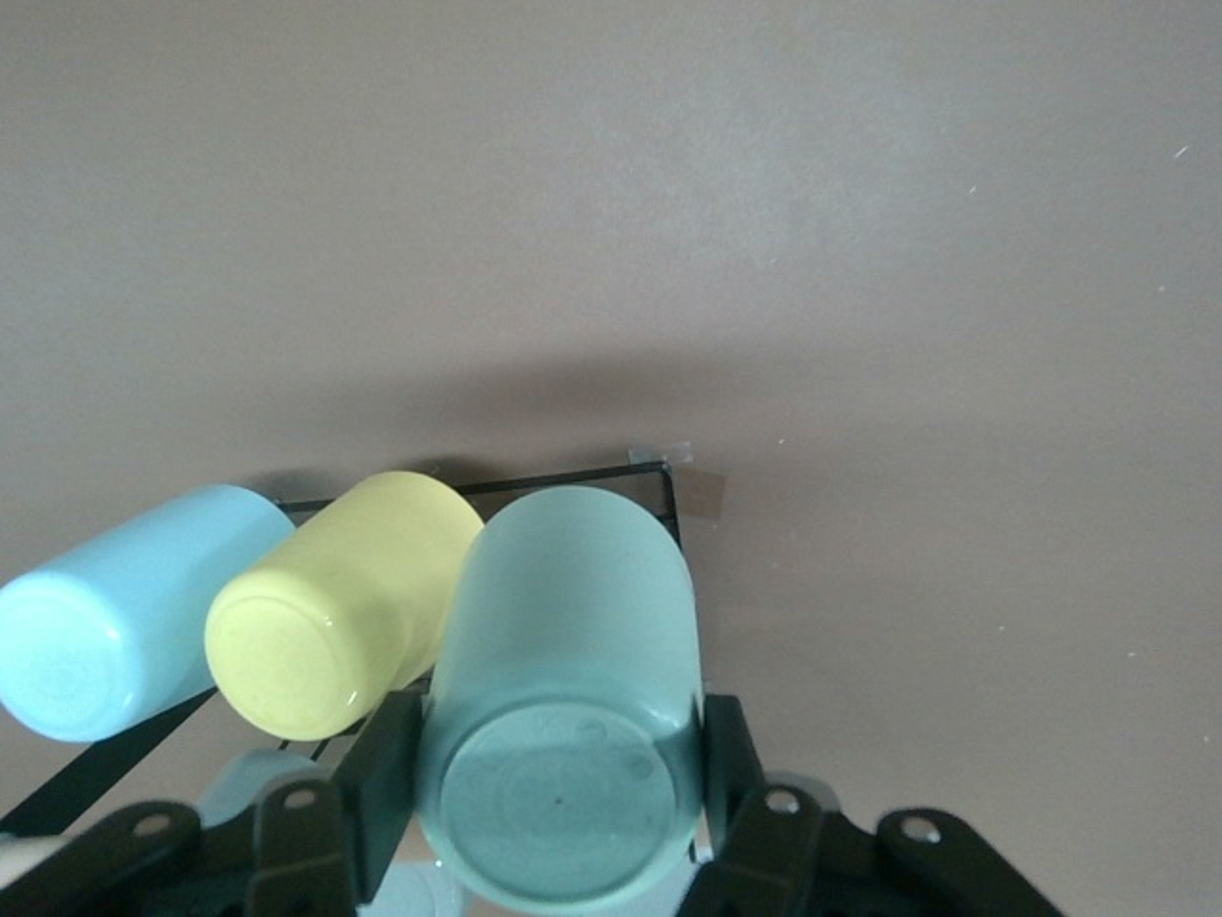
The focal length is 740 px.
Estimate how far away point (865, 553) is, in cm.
36.7
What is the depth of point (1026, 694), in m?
0.382
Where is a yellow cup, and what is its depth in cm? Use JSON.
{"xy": [333, 621], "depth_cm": 21.0}
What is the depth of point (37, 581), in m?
0.216
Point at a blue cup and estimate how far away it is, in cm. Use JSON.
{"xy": [104, 621], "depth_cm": 21.6}
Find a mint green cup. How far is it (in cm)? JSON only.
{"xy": [558, 768], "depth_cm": 13.1}
